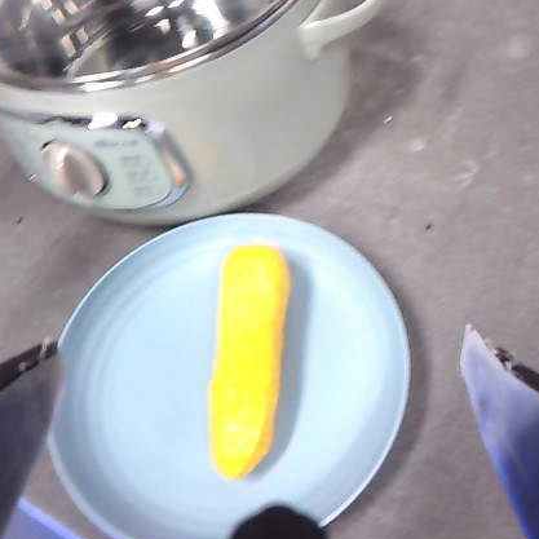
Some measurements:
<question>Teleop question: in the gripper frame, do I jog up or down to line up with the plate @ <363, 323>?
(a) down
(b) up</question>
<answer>(a) down</answer>
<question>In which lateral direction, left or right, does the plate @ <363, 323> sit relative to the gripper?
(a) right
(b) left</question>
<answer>(a) right</answer>
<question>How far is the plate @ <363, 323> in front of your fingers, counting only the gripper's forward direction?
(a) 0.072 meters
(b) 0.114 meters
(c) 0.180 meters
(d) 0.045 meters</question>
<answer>(c) 0.180 meters</answer>
